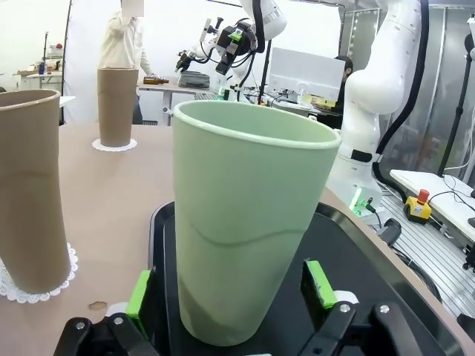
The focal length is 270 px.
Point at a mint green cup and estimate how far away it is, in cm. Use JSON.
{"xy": [249, 231], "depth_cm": 11.4}
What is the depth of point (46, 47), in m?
2.760
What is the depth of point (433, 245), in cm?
58.8
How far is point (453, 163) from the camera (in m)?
2.014
